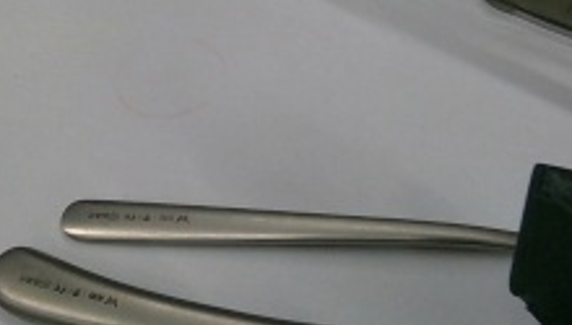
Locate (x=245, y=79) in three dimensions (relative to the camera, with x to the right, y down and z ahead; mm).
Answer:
(-14, -29, 194)

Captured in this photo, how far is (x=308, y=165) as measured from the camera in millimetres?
171

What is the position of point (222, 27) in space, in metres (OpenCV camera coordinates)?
(-0.024, -0.051, 0.211)

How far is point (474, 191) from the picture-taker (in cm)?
16.6

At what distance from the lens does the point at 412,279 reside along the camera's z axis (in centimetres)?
14.9

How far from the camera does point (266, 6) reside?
8.54 inches

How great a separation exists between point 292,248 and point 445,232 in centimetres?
3.9

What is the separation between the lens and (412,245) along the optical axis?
0.505ft

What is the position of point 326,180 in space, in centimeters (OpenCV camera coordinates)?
(1.1, 0.5, 16.8)

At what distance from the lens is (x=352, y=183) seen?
0.167 metres

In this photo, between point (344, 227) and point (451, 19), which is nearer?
point (344, 227)

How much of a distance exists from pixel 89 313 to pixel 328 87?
0.340ft

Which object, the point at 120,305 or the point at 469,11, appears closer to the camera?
the point at 120,305

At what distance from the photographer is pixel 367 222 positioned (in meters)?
0.155

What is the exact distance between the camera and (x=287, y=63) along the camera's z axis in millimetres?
198

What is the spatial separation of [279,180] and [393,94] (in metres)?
0.049

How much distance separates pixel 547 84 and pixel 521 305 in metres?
0.077

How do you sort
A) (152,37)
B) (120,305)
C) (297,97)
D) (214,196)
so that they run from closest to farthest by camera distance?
(120,305) < (214,196) < (297,97) < (152,37)

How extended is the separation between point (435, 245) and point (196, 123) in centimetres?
7.9

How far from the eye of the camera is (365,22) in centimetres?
21.0

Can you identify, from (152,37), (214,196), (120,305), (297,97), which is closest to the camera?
(120,305)

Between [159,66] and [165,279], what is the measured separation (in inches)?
3.29

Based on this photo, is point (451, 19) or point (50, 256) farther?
point (451, 19)
